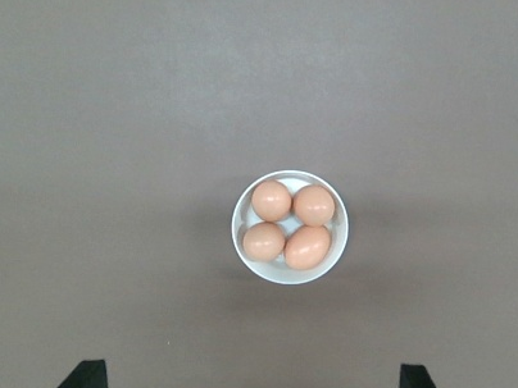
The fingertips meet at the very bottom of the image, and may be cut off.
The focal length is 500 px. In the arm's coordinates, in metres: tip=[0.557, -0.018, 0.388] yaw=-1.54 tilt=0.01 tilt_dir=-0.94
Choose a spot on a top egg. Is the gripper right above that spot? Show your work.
Top egg: at (271, 199)
Going straight down, the gripper lands at: (272, 216)
Gap right in the image: about 0.000 m
Gap up in the image: about 0.018 m
Image right, in the arm's axes = (cos(yaw), sin(yaw)) = (cos(-1.54), sin(-1.54)) = (0.031, -1.000)
Image up, in the arm's axes = (-sin(yaw), cos(yaw)) = (1.000, 0.031)
Move = gap right * image right + gap up * image up = 0.000 * (0.031, -1.000) + 0.018 * (1.000, 0.031) = (0.018, 0.001) m
Target = tip + move = (0.557, -0.018) + (0.018, 0.001) = (0.575, -0.017) m
Distance to move = sqrt(0.018^2 + 0.001^2) = 0.018 m
Lined up (within 0.02 m)? 0.018 < 0.02, so yes
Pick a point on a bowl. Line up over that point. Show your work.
Bowl: at (275, 272)
Going straight down, the gripper lands at: (272, 216)
Gap right in the image: about 0.001 m
Gap up in the image: about -0.061 m
Image right, in the arm's axes = (cos(yaw), sin(yaw)) = (cos(-1.54), sin(-1.54)) = (0.031, -1.000)
Image up, in the arm's axes = (-sin(yaw), cos(yaw)) = (1.000, 0.031)
Move = gap right * image right + gap up * image up = 0.001 * (0.031, -1.000) + (-0.061) * (1.000, 0.031) = (-0.061, -0.003) m
Target = tip + move = (0.557, -0.018) + (-0.061, -0.003) = (0.496, -0.021) m
Distance to move = sqrt((-0.061)^2 + (-0.003)^2) = 0.061 m
Already lined up (within 0.02 m)? 0.061 >= 0.02, so no
